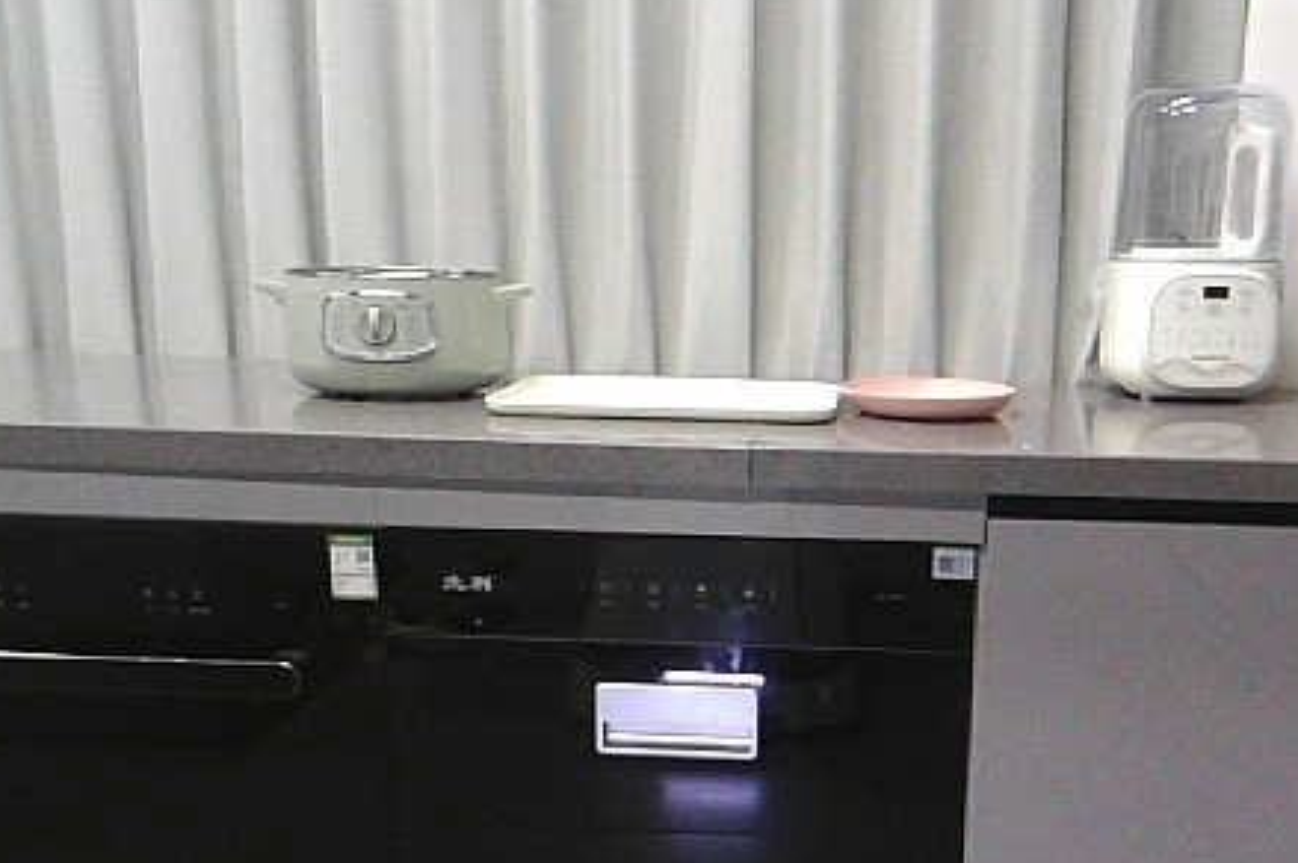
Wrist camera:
Before I do anything, I need to know how wide the pot is. Report lengths in m.
0.14 metres
Actual length of the pot, please. Report lengths in m.
0.24 metres
Please report the distance between the lens and the black oven located at (651,731). Report lengths in m.
1.49 metres
